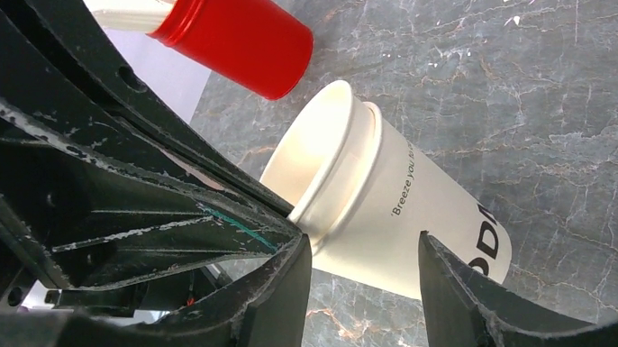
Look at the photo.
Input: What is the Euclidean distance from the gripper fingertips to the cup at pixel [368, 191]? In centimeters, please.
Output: 2.1 cm
